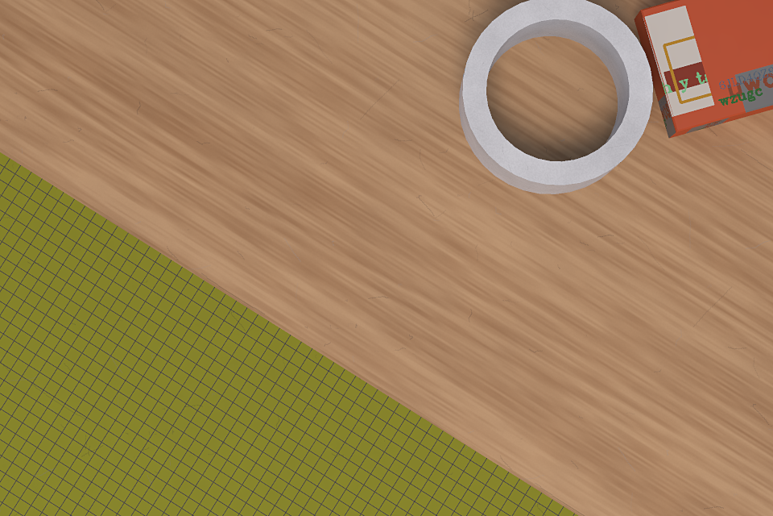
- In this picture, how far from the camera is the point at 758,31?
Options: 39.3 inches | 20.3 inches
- 39.3 inches
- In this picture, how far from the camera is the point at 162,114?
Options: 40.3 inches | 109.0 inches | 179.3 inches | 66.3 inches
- 40.3 inches
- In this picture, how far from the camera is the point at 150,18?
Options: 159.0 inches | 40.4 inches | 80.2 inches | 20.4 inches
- 40.4 inches
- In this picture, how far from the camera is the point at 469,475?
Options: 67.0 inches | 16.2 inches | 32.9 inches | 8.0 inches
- 67.0 inches
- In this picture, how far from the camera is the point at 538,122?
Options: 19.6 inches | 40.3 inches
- 40.3 inches
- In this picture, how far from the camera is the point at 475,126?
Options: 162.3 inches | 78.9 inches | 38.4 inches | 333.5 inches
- 38.4 inches
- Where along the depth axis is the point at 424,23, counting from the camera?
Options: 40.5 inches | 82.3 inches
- 40.5 inches
